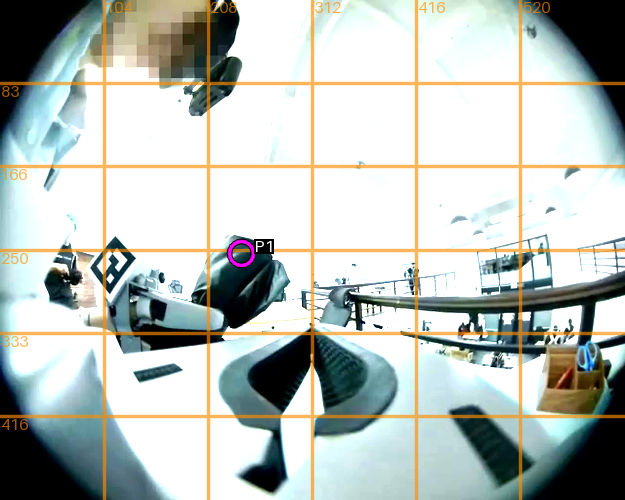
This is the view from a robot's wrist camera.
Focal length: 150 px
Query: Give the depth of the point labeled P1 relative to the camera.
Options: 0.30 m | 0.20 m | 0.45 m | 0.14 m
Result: 0.20 m
